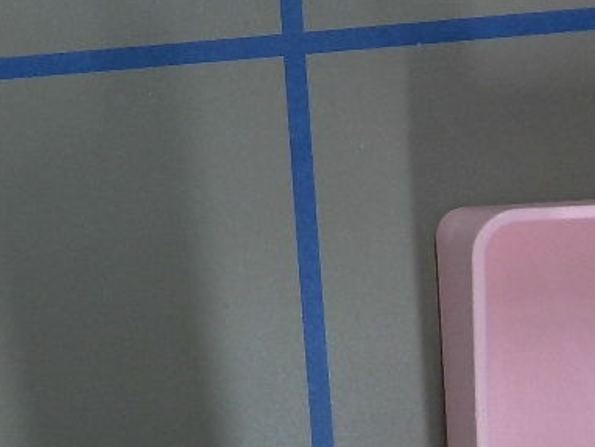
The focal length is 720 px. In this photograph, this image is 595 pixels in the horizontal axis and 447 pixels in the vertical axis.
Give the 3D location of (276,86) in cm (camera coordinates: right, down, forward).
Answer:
(-1.0, -6.3, 32.6)

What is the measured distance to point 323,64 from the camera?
0.33 metres

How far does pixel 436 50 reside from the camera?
12.79 inches

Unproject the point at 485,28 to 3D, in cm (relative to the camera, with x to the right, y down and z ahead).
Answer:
(8.4, -8.8, 32.4)

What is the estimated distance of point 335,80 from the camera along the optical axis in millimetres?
326

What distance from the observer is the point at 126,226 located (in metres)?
0.33

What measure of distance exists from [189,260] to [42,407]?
98mm

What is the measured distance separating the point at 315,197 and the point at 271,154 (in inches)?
1.09

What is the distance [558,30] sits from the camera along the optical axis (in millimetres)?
325

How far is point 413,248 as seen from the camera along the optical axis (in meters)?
0.34

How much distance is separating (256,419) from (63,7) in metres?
0.21

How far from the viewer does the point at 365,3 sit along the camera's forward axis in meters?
0.32

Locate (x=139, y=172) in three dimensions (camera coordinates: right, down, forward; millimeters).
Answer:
(-73, -24, 329)

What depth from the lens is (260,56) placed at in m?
0.32

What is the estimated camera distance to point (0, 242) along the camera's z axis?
0.33 m

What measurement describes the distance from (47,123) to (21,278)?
0.07 metres

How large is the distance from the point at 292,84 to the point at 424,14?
6.7 centimetres

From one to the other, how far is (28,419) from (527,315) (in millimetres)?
235
